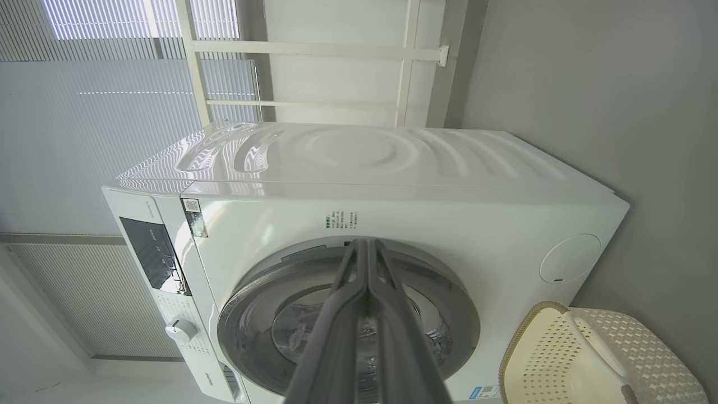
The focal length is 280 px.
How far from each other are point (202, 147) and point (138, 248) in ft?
0.656

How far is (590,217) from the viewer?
1.292 feet

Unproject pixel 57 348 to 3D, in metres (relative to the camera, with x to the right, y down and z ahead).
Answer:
(-1.916, 0.937, 1.612)

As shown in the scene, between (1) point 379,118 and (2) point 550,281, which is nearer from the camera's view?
(2) point 550,281

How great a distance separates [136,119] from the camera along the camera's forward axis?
1141 mm

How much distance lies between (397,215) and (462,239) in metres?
0.109

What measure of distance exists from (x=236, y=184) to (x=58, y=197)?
159.1 cm

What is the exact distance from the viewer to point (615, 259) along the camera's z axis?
438mm

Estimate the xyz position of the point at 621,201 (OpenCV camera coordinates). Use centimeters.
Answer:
(38.7, 0.1, 39.0)

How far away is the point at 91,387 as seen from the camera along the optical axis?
167.2 centimetres

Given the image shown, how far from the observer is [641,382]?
0.283 metres

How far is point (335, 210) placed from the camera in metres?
0.381

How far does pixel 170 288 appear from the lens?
455mm

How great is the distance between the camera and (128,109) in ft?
3.674

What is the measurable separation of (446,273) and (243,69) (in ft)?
3.581

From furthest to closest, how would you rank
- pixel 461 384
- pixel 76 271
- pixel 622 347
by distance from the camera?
pixel 76 271
pixel 461 384
pixel 622 347

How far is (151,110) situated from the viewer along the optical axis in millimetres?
1124

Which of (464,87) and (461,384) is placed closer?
(461,384)

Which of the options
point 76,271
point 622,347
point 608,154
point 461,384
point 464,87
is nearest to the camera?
point 622,347

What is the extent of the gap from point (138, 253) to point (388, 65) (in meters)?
1.017

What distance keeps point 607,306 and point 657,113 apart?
1.024 ft

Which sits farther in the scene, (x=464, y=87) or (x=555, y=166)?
(x=464, y=87)

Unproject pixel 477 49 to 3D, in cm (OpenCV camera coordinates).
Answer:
(41.5, -53.6, 95.1)
